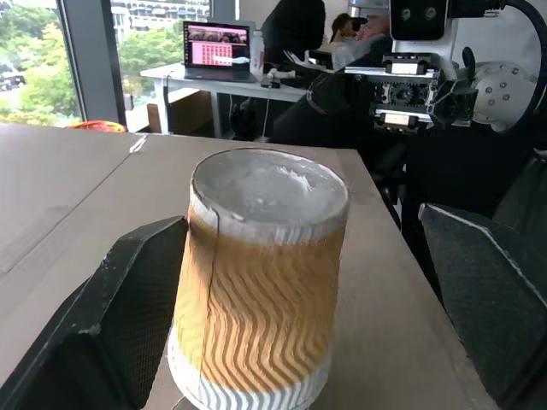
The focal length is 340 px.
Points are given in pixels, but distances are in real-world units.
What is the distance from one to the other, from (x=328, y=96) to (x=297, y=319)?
0.20m

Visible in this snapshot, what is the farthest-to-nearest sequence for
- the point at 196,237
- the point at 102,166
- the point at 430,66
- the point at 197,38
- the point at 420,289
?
the point at 197,38 → the point at 102,166 → the point at 420,289 → the point at 430,66 → the point at 196,237

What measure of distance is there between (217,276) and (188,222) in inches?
0.76

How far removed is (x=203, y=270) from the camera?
107 mm

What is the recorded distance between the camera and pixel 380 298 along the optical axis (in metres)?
0.29

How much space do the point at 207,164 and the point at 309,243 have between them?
5.0 centimetres

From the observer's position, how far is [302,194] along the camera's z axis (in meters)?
0.12

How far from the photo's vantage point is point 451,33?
9.33 inches

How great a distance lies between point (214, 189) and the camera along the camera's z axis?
0.357 feet

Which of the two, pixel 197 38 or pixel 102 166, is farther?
pixel 197 38

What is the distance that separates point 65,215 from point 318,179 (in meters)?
0.35

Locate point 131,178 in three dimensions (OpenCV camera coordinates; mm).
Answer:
(-201, -39, 475)

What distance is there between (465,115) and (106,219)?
35.9cm

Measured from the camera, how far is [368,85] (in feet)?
0.86

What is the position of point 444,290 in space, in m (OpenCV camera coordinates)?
(0.044, 0.022, 0.088)

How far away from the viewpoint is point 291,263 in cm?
10.4

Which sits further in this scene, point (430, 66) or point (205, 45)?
point (205, 45)

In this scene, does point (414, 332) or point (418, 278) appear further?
point (418, 278)

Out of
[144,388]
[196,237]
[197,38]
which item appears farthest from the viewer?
[197,38]

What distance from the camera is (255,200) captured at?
111 millimetres

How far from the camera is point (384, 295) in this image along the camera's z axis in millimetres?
293

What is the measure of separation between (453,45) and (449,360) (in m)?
0.23

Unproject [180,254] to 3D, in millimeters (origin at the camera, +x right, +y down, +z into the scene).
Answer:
(-26, 14, 95)
